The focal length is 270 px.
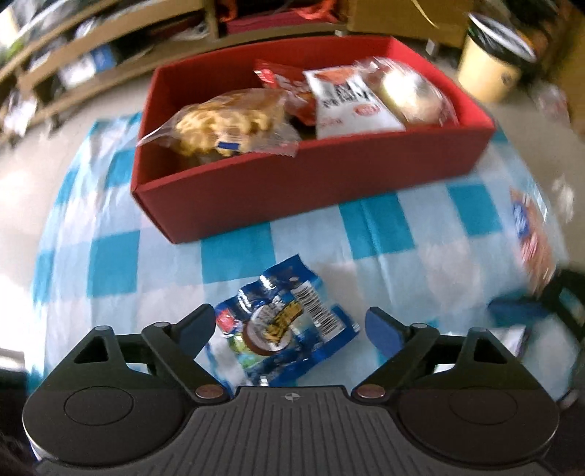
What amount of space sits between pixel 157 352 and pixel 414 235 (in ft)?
0.643

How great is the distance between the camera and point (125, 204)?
0.217 meters

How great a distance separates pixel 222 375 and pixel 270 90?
214 mm

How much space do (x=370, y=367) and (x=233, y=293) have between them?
107 millimetres

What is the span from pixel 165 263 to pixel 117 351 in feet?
0.439

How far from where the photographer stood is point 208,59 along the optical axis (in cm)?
22.6

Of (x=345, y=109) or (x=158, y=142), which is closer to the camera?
(x=158, y=142)

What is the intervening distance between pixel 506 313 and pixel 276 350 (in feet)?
0.624

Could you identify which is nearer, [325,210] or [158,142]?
[158,142]

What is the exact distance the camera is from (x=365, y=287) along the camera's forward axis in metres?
0.188

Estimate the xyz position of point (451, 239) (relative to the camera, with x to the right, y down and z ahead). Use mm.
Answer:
(135, -7, 203)

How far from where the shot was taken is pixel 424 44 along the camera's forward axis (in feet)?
2.590

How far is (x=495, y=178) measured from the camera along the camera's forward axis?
0.229 metres

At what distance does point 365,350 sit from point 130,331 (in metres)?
0.169

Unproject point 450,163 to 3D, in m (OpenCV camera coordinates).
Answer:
(0.137, -0.073, 0.200)

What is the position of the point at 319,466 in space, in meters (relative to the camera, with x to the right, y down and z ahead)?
(0.005, 0.040, 0.038)

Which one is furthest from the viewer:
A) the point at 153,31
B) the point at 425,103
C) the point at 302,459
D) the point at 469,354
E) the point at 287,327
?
the point at 153,31

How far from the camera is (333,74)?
23.5 cm

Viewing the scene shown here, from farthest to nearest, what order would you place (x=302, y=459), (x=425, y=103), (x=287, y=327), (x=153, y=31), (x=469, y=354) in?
(x=153, y=31), (x=425, y=103), (x=287, y=327), (x=469, y=354), (x=302, y=459)

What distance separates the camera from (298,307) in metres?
0.159

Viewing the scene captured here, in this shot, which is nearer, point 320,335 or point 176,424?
point 176,424

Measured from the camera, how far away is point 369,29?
1.994 ft

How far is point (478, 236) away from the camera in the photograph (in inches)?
8.03
